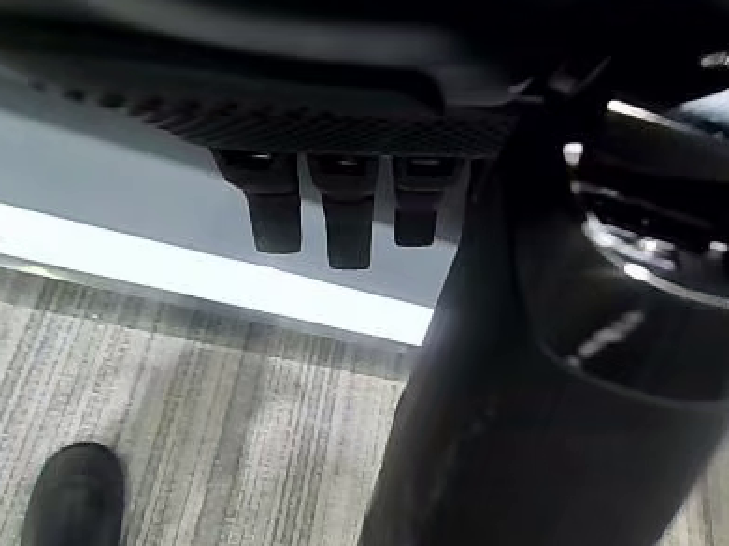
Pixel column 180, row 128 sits 7.4 cm from the camera.
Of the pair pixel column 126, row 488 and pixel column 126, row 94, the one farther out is pixel column 126, row 488.
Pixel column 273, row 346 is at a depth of 60.7 cm.
